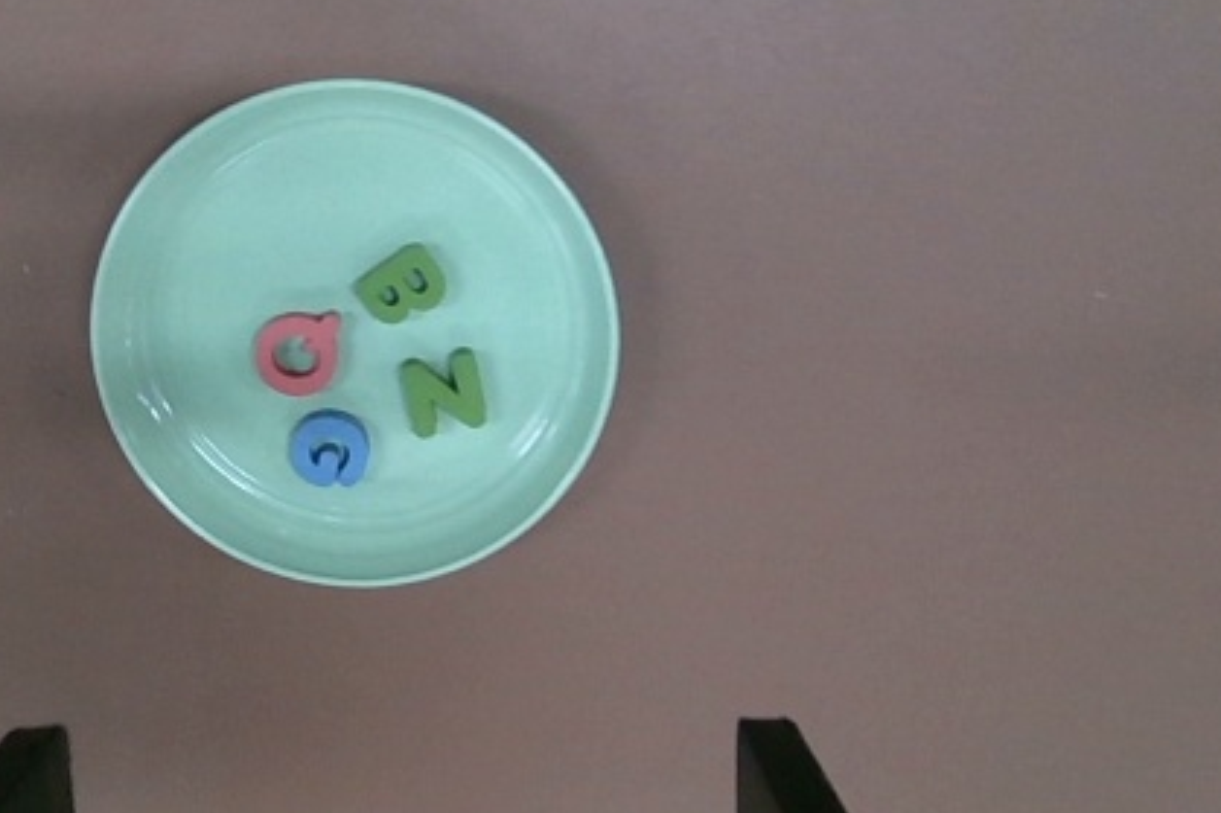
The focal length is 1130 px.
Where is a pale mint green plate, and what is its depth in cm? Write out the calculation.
Location: (260, 217)
Edges: (171, 149), (540, 518)
Size in pixels = sqrt((540 - 171)^2 + (518 - 149)^2) = 522 px
Real size ≈ 19.6 cm
Distance from the camera = focal length * real size / size in pixels = 1130 * 19.6 / 522 = 42.4 cm
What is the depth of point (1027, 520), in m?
0.473
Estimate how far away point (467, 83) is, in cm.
42.3
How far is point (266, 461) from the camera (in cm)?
45.2
